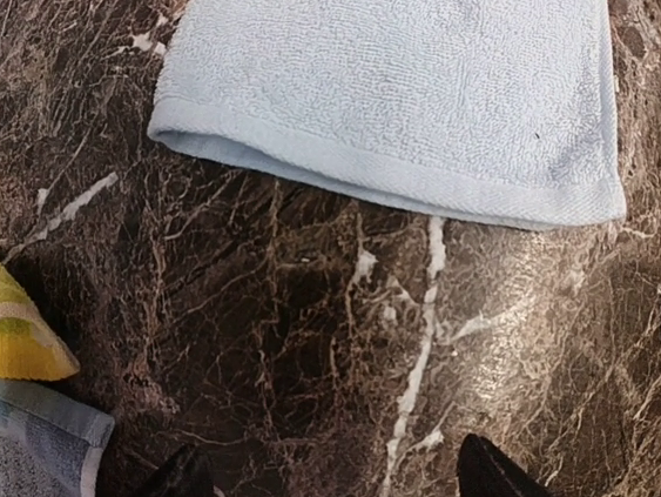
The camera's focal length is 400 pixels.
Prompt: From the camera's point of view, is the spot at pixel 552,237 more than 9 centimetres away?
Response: yep

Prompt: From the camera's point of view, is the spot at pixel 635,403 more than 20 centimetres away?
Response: nope

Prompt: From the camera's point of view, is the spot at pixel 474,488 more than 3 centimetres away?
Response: yep

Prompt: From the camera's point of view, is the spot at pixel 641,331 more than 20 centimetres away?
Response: nope

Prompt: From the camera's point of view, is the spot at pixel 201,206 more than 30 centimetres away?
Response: nope

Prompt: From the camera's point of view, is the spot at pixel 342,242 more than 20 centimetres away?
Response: nope

